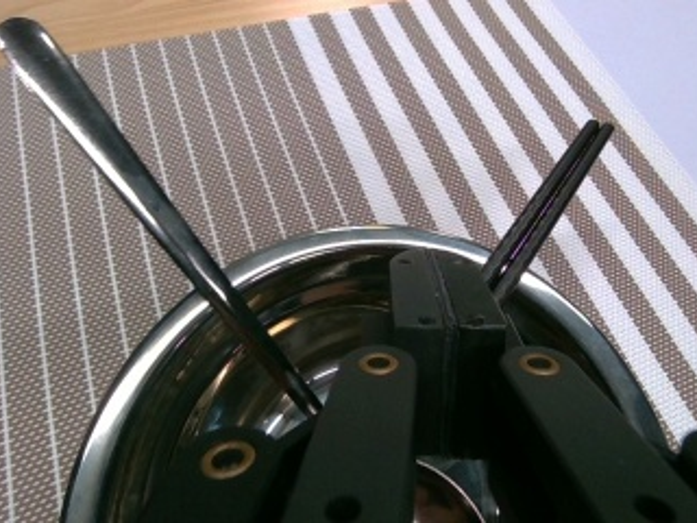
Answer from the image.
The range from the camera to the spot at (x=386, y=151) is twenty-one centimetres.
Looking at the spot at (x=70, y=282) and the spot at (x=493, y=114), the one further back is the spot at (x=493, y=114).
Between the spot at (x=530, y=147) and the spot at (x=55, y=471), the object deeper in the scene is the spot at (x=530, y=147).
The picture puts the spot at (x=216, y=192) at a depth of twenty centimetres.
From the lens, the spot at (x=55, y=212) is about nineteen centimetres away.
